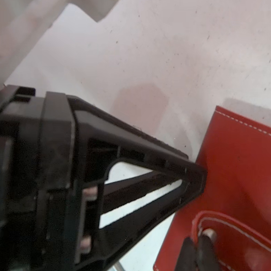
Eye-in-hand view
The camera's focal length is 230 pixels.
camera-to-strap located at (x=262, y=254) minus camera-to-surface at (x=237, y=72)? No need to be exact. -0.05 m.
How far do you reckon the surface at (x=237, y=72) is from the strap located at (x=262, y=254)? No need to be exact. 0.10 m.
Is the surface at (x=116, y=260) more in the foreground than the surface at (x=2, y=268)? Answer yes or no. No.
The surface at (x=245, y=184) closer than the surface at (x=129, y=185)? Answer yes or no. Yes.
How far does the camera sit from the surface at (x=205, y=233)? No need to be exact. 0.10 m.
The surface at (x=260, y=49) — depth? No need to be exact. 0.13 m.
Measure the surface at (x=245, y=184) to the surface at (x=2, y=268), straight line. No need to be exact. 0.10 m.
